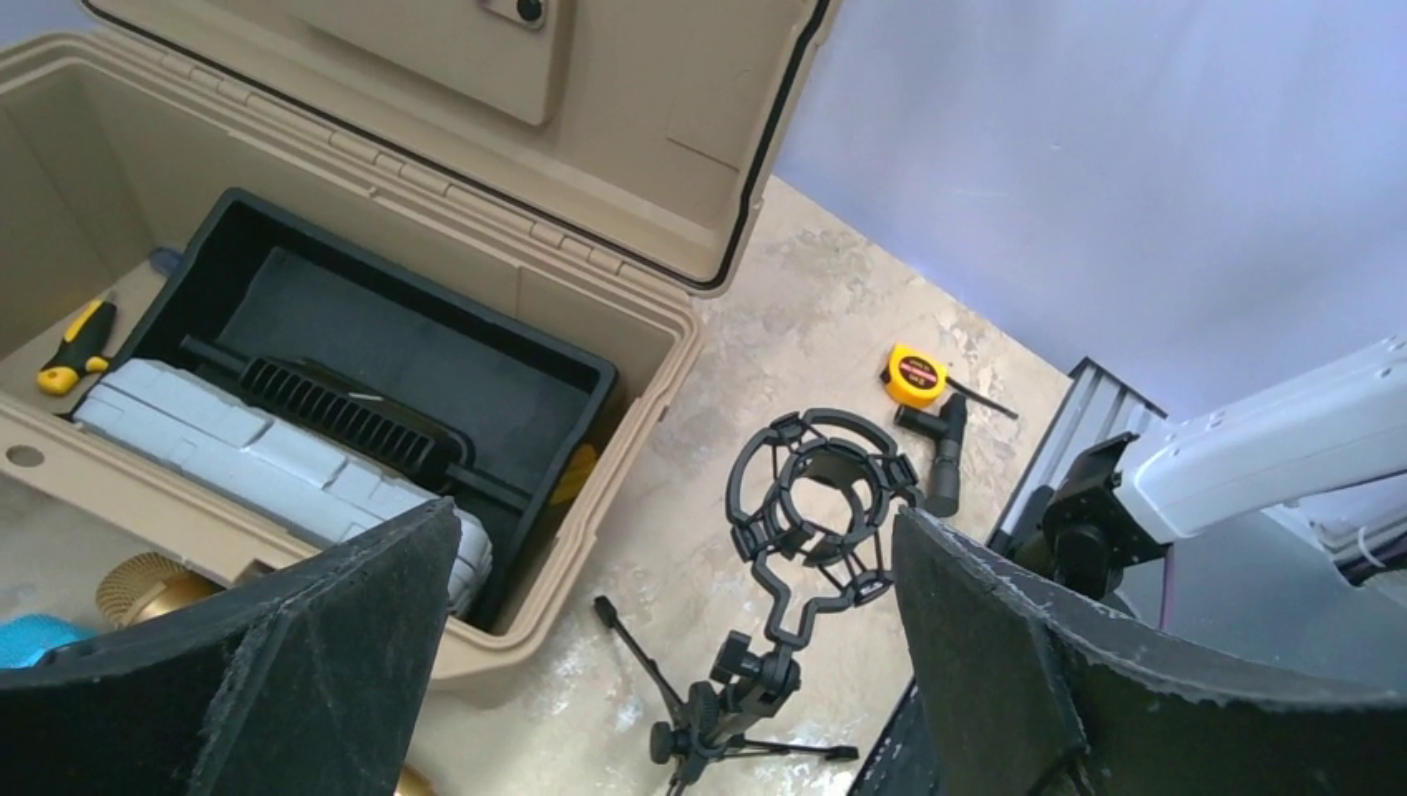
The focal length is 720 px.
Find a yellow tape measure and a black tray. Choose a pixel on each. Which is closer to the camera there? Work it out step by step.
Yellow tape measure: at (916, 373), depth ≈ 66.7 cm
Black tray: at (286, 294), depth ≈ 48.8 cm
Compare the depths: 48.8 < 66.7
Answer: black tray
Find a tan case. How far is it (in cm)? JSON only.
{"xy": [535, 153], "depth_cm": 44.3}
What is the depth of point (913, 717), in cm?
49.2
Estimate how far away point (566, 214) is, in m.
0.433
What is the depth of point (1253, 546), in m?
0.668
